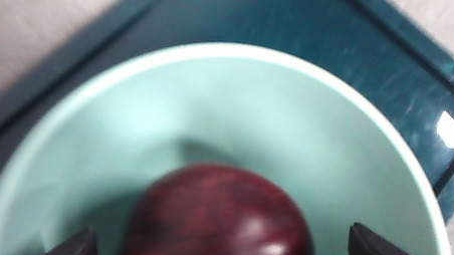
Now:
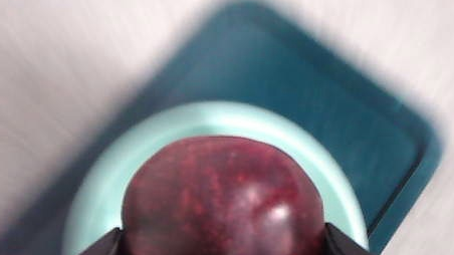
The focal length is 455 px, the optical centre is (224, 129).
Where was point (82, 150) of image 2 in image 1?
[25, 92]
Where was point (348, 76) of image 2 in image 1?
[388, 17]
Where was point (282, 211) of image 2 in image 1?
moved
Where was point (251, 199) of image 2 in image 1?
moved
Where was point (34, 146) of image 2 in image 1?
out of view
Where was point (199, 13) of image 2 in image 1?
out of view
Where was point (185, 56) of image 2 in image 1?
out of view
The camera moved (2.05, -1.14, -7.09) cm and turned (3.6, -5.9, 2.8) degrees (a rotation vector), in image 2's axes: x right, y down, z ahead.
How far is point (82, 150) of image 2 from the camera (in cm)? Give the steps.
In image 1: (25, 92)
Lens distortion: small
Without the rotation = (25, 92) rotated by (-3.6, 5.9, -2.8) degrees = (78, 130)
Shift in y = 130 − 150 = -20 px
Pixels from centre = 130 − 129 = 1 px
Depth = (focal length × move down − pixels from centre × move ahead) / shift = (455 × (-1.14) − 1 × (-7.09)) / (-20) = (-518.7 − (-7.09)) / (-20) = -511.61 / (-20) = 25.6 cm
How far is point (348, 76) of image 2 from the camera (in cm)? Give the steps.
In image 1: (388, 17)
Lens distortion: small
Without the rotation = (388, 17) rotated by (-3.6, 5.9, -2.8) degrees = (435, 34)
Shift in x = 435 − 348 = 87 px
Pixels from centre = 435 − 224 = 211 px
Depth = (focal length × move right − pixels from centre × move ahead) / shift = (455 × 2.05 − 211 × (-7.09)) / 87 = (932.75 − (-1495.99)) / 87 = 2428.74 / 87 = 27.9 cm
